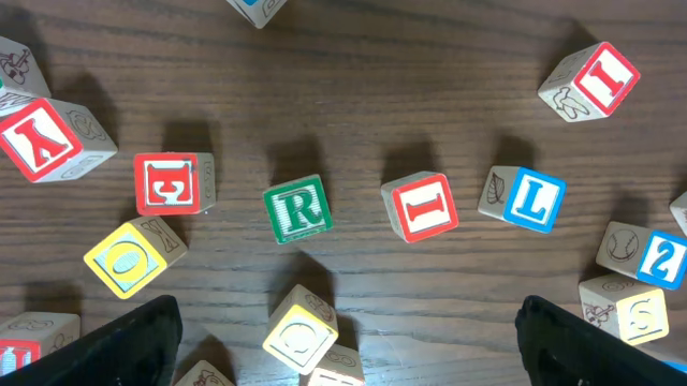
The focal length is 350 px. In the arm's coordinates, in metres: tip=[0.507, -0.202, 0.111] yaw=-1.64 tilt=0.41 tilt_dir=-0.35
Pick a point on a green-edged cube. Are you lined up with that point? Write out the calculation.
Green-edged cube: pixel (298, 212)
Where the gripper would land: (321, 237)
Error right in the picture ≈ -0.012 m
Error up in the picture ≈ 0.018 m
Picture right, in the arm's axes = (cos(yaw), sin(yaw)) = (cos(-1.64), sin(-1.64)) = (-0.069, -0.998)
Picture up, in the arm's axes = (-sin(yaw), cos(yaw)) = (0.998, -0.069)
Move = error right · picture right + error up · picture up = -0.012 · (-0.069, -0.998) + 0.018 · (0.998, -0.069) = (0.019, 0.011) m
Goal = tip + move = (0.507, -0.202) + (0.019, 0.011) = (0.526, -0.191) m
Distance to move = √(0.019² + 0.011²) = 0.022 m
Lined up (within 0.02 m)? 0.022 ≥ 0.02, so no
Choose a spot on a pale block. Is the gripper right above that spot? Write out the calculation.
Pale block: pixel (624, 303)
Where the gripper would land: (321, 237)
Error right in the picture ≈ 0.175 m
Error up in the picture ≈ -0.036 m
Picture right, in the arm's axes = (cos(yaw), sin(yaw)) = (cos(-1.64), sin(-1.64)) = (-0.069, -0.998)
Picture up, in the arm's axes = (-sin(yaw), cos(yaw)) = (0.998, -0.069)
Move = error right · picture right + error up · picture up = 0.175 · (-0.069, -0.998) + (-0.036) · (0.998, -0.069) = (-0.048, -0.172) m
Goal = tip + move = (0.507, -0.202) + (-0.048, -0.172) = (0.459, -0.374) m
Distance to move = √((-0.048)² + (-0.172)²) = 0.179 m
Lined up (within 0.02 m)? 0.179 ≥ 0.02, so no
